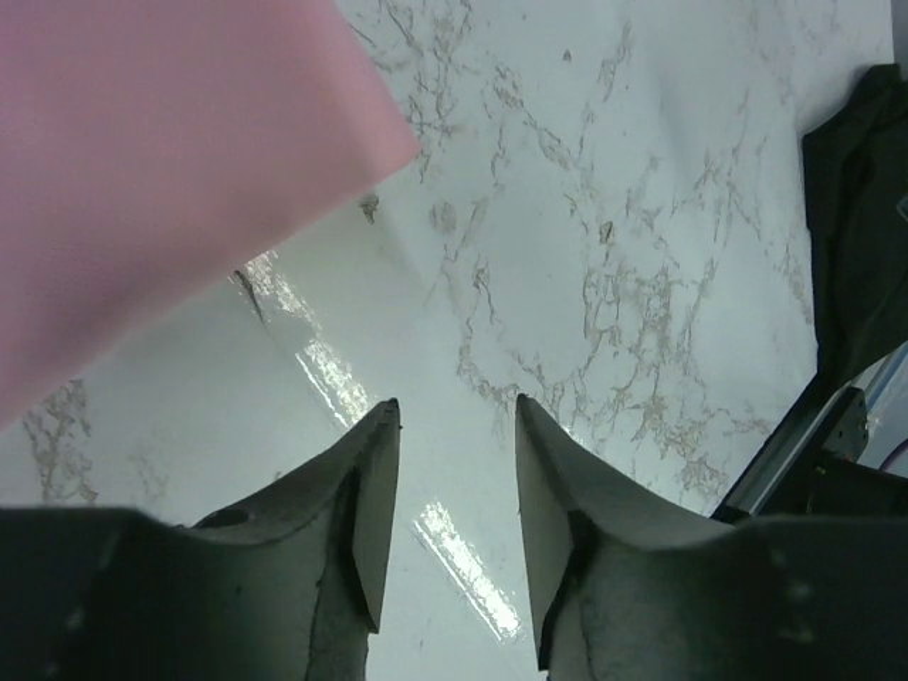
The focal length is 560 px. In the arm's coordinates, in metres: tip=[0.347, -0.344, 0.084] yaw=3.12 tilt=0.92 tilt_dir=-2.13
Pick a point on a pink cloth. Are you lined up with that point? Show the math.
Pink cloth: pixel (178, 134)
Going straight down, the gripper lands at: (350, 373)
Offset right in the image ≈ -0.059 m
Offset up in the image ≈ 0.072 m
Image right, in the arm's axes = (cos(yaw), sin(yaw)) = (cos(3.12), sin(3.12)) = (-1.000, 0.022)
Image up, in the arm's axes = (-sin(yaw), cos(yaw)) = (-0.022, -1.000)
Move = offset right * image right + offset up * image up = -0.059 * (-1.000, 0.022) + 0.072 * (-0.022, -1.000) = (0.057, -0.073) m
Target = tip + move = (0.347, -0.344) + (0.057, -0.073) = (0.404, -0.417) m
Length of the move = sqrt(0.057^2 + (-0.073)^2) = 0.093 m
Lined up (within 0.02 m)? 0.093 >= 0.02, so no
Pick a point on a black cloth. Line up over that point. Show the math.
Black cloth: pixel (856, 155)
Going straight down, the gripper lands at: (350, 373)
Offset right in the image ≈ 0.354 m
Offset up in the image ≈ 0.114 m
Image right, in the arm's axes = (cos(yaw), sin(yaw)) = (cos(3.12), sin(3.12)) = (-1.000, 0.022)
Image up, in the arm's axes = (-sin(yaw), cos(yaw)) = (-0.022, -1.000)
Move = offset right * image right + offset up * image up = 0.354 * (-1.000, 0.022) + 0.114 * (-0.022, -1.000) = (-0.357, -0.106) m
Target = tip + move = (0.347, -0.344) + (-0.357, -0.106) = (-0.010, -0.450) m
Length of the move = sqrt((-0.357)^2 + (-0.106)^2) = 0.372 m
Already lined up (within 0.02 m)? 0.372 >= 0.02, so no
